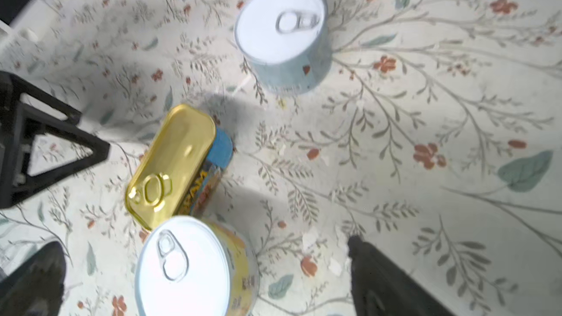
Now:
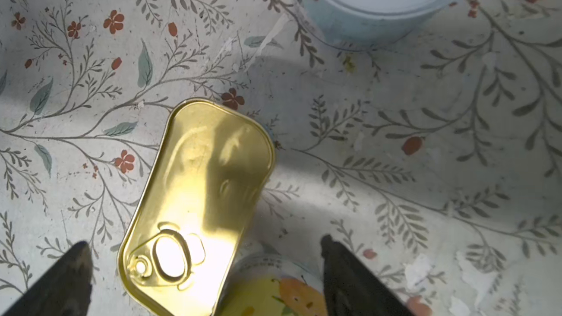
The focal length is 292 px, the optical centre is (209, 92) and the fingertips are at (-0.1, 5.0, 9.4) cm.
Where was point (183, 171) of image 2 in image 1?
[169, 145]
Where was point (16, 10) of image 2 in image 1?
[106, 67]
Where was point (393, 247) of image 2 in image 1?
[297, 220]
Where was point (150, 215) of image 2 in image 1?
[147, 168]
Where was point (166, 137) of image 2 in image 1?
[163, 126]
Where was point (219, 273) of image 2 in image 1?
[176, 197]
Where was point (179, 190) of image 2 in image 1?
[165, 155]
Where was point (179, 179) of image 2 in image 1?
[166, 149]
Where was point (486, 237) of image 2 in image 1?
[354, 216]
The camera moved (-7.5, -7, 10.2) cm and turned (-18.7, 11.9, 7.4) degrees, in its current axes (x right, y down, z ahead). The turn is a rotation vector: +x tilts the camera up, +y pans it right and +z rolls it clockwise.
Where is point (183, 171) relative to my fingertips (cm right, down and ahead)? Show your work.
Same point in image 1: (169, 145)
Lens distortion: small
With the camera's turn undone = (169, 145) rotated by (18.7, -11.9, -7.4) degrees = (106, 58)
Disparity in y = 58 − 171 = -113 px
Pixels from centre = 58 − 92 = -34 px
Depth = (focal length × move down − pixels from centre × move ahead) / disparity = (292 × (-7) − (-34) × 10.2) / (-113) = (-2044 − (-346.8)) / (-113) = -1697.2 / (-113) = 15.0 cm
Right of the camera ≈ -1.3 cm
Down from the camera ≈ 3.8 cm
From the fingertips = (right, down, depth) − fingertips = (-1.3, 3.8, 15.0) − (-0.1, 5.0, 9.4) = (-1.2, -1.2, 5.6) cm
Between the fingers? no
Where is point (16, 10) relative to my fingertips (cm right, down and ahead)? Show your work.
Same point in image 1: (106, 67)
Lens distortion: small, but non-square pixels can throw off triangulation
Estimated depth ≈ 24.4 cm
Right of the camera ≈ -16.2 cm
Down from the camera ≈ -6.4 cm
From the fingertips = (right, down, depth) − fingertips = (-16.2, -6.4, 24.4) − (-0.1, 5.0, 9.4) = (-16.1, -11.4, 15.0) cm
Between the fingers? no
